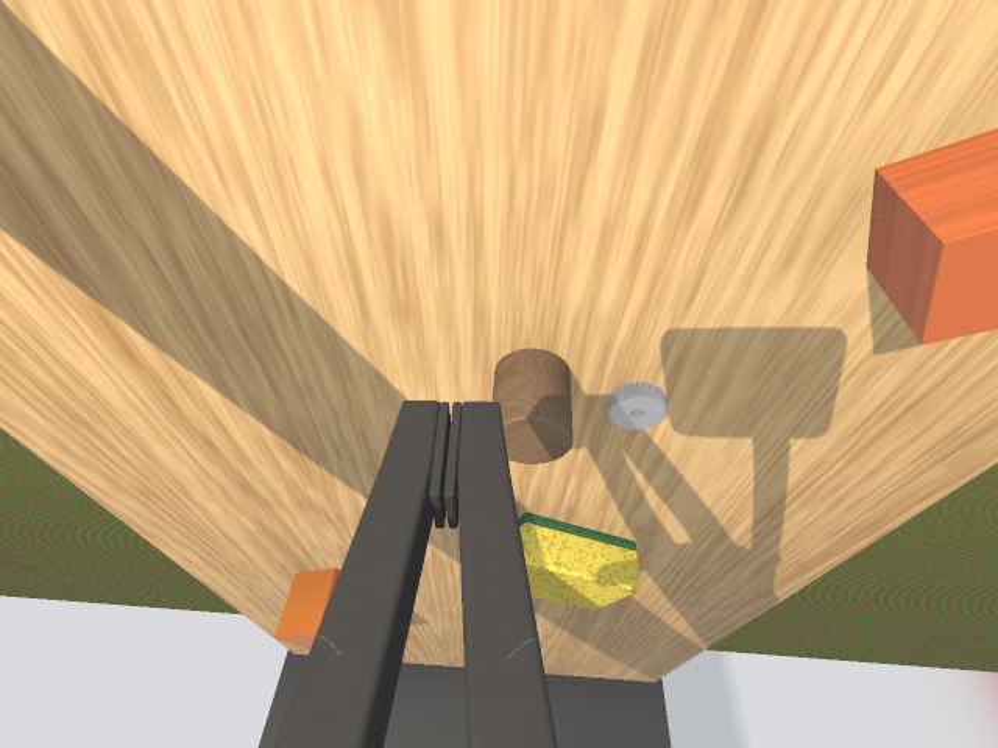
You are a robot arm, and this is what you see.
1. How far are you from the cylinder? Measure from the fingertips.
0.085 m
2. The gear — left of the gripper or not? Yes or no?
no
3. Please say whether the sponge at x=577, y=563 lies to the right of the robot's hand. Yes or no?
yes
4. Measure the sideways offset of the cube at x=939, y=239 from the jaws.
right: 0.119 m
5. In the approach direction, what's the distance between the fingertips and the surface at x=94, y=418?
0.100 m
